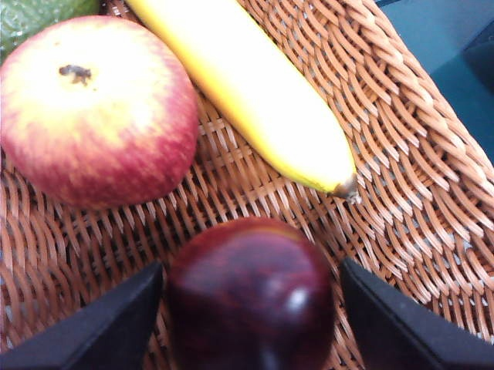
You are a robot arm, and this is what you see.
Query: Is the green fruit leftward or rightward of the gripper?
Result: left
Query: The wicker basket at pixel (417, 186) sits on which side of the fingers, left or right?
Result: right
Query: Checking alignment with the red-yellow apple: does the arm go left or right?
Result: left
